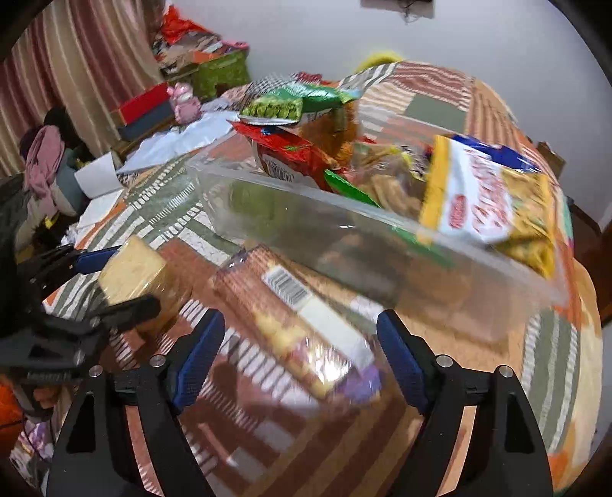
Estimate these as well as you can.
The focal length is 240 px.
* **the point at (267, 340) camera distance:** 12.1 cm.
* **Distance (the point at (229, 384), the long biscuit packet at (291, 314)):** 5.7 cm.
